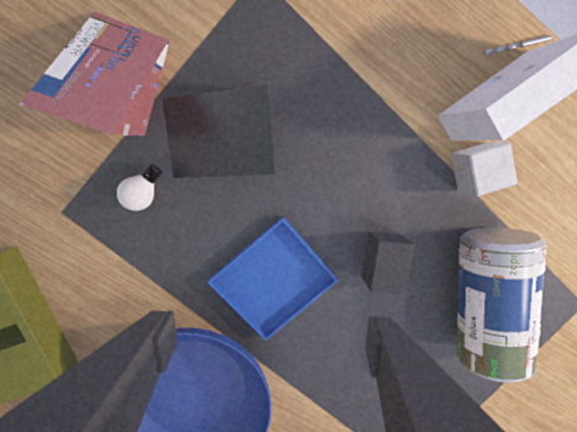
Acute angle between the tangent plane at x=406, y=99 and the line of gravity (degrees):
90°
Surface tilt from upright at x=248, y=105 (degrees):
64°
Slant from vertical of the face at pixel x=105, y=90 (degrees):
50°
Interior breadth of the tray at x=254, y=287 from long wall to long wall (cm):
7.3 cm
